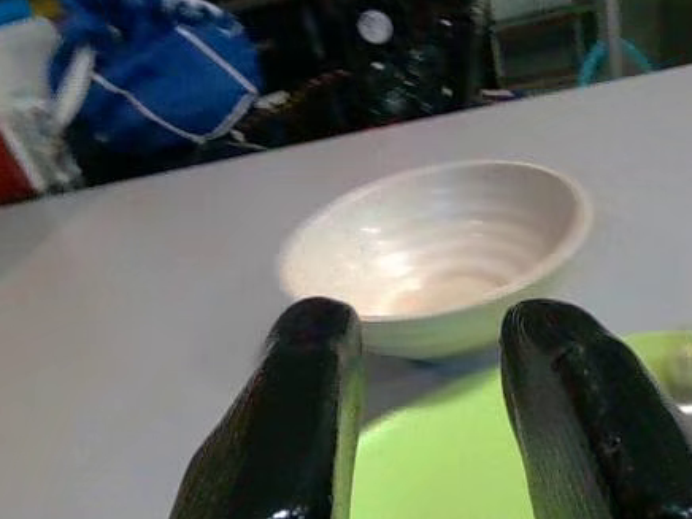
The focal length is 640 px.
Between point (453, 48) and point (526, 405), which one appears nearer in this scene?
point (526, 405)

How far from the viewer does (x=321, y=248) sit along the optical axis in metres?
0.348

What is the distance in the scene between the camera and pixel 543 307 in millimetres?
95

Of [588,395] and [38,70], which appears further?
[38,70]

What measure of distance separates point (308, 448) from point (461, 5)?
1071mm

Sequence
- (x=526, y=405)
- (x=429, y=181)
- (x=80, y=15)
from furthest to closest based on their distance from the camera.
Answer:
(x=80, y=15), (x=429, y=181), (x=526, y=405)

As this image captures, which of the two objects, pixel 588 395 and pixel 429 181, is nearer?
pixel 588 395

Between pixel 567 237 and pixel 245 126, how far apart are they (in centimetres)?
64.9

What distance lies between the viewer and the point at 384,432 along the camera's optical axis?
26.0 centimetres

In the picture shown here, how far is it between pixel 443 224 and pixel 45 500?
9.60 inches

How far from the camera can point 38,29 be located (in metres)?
0.912

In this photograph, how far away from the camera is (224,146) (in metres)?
0.845

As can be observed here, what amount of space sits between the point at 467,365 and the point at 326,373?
0.228m

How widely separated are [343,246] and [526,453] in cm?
26.5

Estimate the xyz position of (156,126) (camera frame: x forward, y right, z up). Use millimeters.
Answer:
(844, -242, 171)

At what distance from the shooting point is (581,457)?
0.066 m

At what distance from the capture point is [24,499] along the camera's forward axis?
0.316 meters

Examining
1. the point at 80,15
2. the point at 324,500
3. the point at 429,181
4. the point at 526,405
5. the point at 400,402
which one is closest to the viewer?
the point at 324,500

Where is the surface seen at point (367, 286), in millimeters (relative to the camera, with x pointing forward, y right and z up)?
(349, 12, -15)

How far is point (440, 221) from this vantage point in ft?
1.186

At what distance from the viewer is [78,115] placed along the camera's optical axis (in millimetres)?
852

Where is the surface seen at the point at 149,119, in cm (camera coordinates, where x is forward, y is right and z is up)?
(84.1, -24.9, 17.8)

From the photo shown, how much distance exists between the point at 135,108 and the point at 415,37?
396 mm
